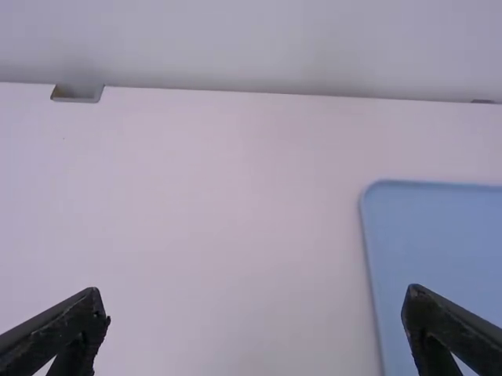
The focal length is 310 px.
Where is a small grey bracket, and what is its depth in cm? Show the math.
Pixel: (77, 94)
Edges: (52, 93), (101, 93)
Size in the image = 101 - 52 = 49 px
Physical size: about 6.8 cm
Depth = focal length * physical size / size in the image = 310 * 6.8 / 49 = 43.0 cm
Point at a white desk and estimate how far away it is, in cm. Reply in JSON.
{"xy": [235, 235], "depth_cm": 32.2}
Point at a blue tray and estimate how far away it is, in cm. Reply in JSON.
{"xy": [439, 235], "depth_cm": 32.8}
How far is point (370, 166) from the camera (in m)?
0.372
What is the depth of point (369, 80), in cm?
42.6
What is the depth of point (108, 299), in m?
0.286
